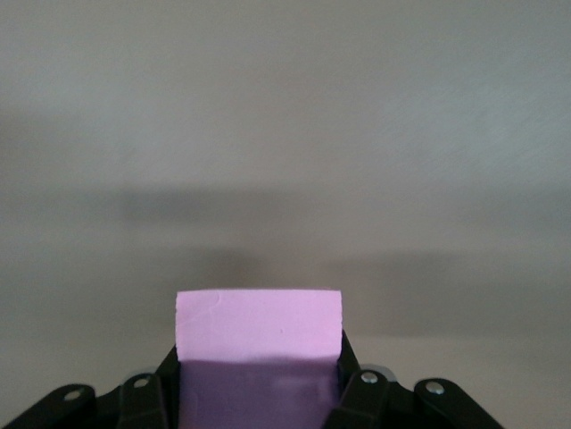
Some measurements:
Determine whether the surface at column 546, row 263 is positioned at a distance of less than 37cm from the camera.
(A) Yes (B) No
(A) Yes
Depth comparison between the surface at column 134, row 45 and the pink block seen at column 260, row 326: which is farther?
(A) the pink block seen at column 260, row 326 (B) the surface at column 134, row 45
(B) the surface at column 134, row 45
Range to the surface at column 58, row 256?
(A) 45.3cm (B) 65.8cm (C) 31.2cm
(C) 31.2cm
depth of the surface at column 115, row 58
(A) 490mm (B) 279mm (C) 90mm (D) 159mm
(B) 279mm
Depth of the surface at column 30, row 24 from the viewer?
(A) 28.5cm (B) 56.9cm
(A) 28.5cm
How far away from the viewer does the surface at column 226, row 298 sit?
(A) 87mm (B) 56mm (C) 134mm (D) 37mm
(C) 134mm
